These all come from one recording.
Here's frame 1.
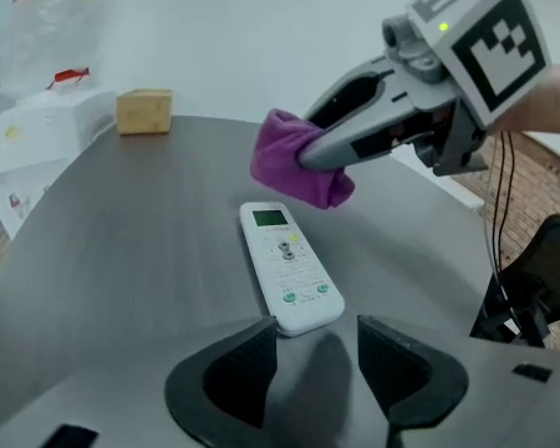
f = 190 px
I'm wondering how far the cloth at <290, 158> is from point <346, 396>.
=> Roughly 7.0 inches
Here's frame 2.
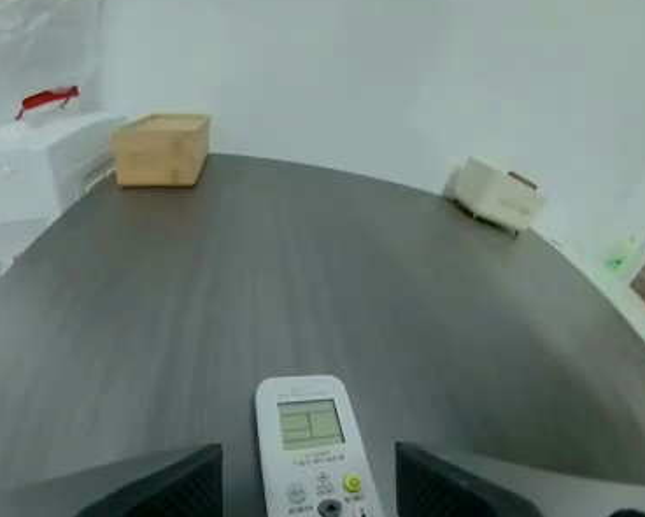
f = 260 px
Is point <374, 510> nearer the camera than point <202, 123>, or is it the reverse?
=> Point <374, 510>
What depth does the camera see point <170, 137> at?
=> Roughly 12.8 inches
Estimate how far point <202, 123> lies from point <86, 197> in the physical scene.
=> Roughly 8.3 inches
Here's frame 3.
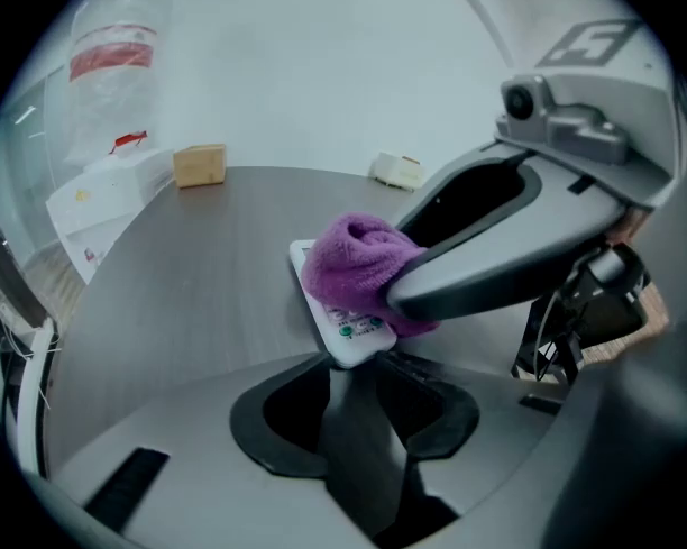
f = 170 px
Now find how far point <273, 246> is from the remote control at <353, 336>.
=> Roughly 5.8 inches
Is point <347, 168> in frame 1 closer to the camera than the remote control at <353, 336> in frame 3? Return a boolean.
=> False
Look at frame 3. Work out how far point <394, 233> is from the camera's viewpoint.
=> Roughly 3.7 inches
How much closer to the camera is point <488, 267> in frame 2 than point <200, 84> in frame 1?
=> 4.6 inches
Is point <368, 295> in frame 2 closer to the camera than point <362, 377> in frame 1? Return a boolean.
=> False
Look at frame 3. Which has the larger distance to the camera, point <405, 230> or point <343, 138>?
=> Point <343, 138>
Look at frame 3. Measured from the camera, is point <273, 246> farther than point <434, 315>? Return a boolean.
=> True
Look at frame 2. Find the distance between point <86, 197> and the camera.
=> Roughly 11.7 inches
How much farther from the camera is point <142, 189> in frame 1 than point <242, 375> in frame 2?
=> 2.5 inches
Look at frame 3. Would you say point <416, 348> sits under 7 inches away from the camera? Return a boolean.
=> True
